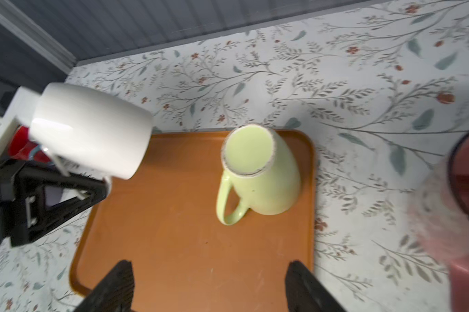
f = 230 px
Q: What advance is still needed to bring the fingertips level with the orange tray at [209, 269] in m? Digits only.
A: 0.14
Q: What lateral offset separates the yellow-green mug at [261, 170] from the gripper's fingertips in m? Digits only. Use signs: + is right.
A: 0.04
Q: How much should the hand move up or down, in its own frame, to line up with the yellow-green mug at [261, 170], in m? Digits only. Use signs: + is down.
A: 0.03
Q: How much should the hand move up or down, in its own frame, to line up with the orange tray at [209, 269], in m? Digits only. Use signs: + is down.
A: 0.18
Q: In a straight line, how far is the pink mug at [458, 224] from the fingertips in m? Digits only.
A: 0.17
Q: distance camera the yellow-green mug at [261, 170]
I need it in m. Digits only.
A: 0.21
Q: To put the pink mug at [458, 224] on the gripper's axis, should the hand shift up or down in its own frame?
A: down
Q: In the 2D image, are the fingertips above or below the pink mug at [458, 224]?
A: below
